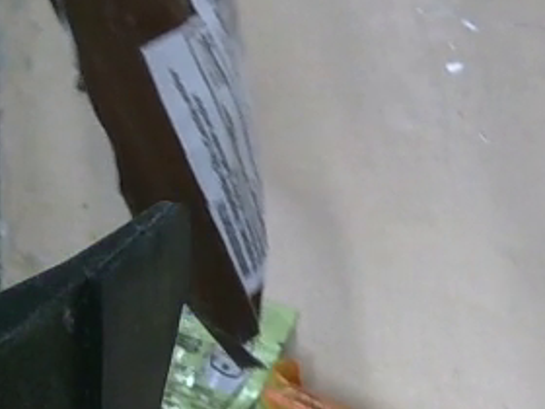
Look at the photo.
| camera range to the spot at (514, 265) (mm) | 325 |
| greater camera distance (the spot at (320, 41), the spot at (135, 135)) | spot at (320, 41) |
| depth at the spot at (41, 80) (mm) | 403 |
| distance between the spot at (310, 53) and the spot at (320, 41) (mm) | 7 |
| depth to the spot at (310, 53) (mm) | 366 |
| range to the spot at (403, 281) (mm) | 337 |
